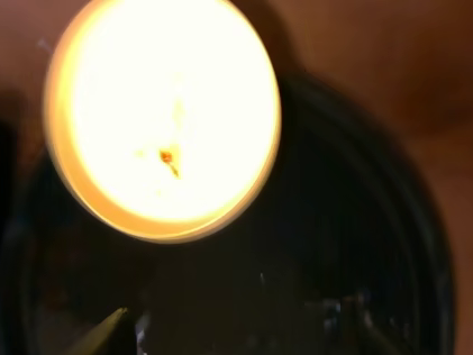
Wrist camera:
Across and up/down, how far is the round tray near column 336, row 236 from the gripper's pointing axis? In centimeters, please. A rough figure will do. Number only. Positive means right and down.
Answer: (7, 6)
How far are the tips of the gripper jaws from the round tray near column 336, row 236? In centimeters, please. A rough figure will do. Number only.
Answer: 17
